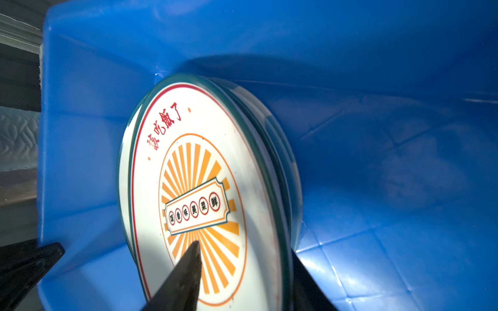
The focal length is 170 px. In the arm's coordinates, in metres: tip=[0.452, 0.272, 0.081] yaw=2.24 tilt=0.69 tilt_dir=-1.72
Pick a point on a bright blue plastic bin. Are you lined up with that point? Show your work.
Bright blue plastic bin: pixel (398, 239)
Spot straight below the gripper: (238, 251)
Offset right in the image ~ 0.081 m
Offset up in the image ~ -0.001 m
Image right, in the arm's axes = (cos(yaw), sin(yaw)) = (cos(2.24), sin(2.24)) = (-0.620, 0.784)
Image up, in the arm's axes = (-sin(yaw), cos(yaw)) = (-0.784, -0.620)
Move = offset right * image right + offset up * image up = 0.081 * (-0.620, 0.784) + (-0.001) * (-0.784, -0.620) = (-0.049, 0.064) m
Goal = tip + move = (0.452, 0.272) + (-0.049, 0.064) = (0.403, 0.336) m
Length of the move = sqrt((-0.049)**2 + 0.064**2) = 0.081 m
Lined up (within 0.02 m)? 0.081 >= 0.02, so no
